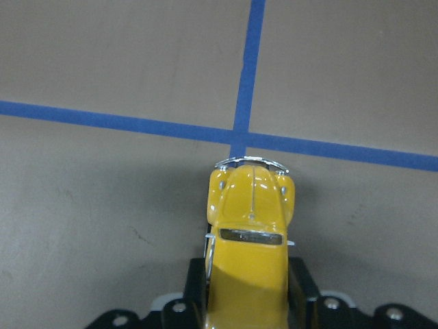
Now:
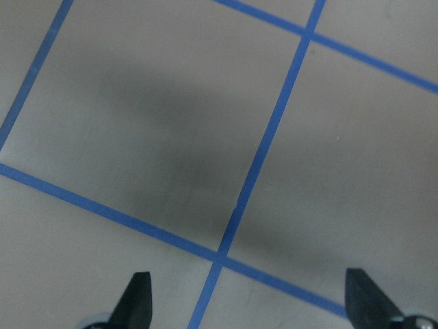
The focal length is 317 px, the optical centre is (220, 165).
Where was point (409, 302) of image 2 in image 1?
out of view
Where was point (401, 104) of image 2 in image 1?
out of view
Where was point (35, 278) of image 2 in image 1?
[8, 209]
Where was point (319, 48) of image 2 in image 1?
out of view
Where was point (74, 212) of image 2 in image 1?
[45, 100]
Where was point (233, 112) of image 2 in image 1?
out of view
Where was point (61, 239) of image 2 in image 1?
[34, 142]
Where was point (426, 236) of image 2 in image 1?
out of view
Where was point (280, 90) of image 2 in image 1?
out of view
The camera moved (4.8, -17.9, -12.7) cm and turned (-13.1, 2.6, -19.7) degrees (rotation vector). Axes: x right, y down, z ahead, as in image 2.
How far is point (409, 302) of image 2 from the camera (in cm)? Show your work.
Same point in image 1: out of view, so can't triangulate
Depth by eye ~ 33.8 cm
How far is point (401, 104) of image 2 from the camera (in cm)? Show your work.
Same point in image 1: out of view, so can't triangulate
Depth by eye ~ 34.2 cm
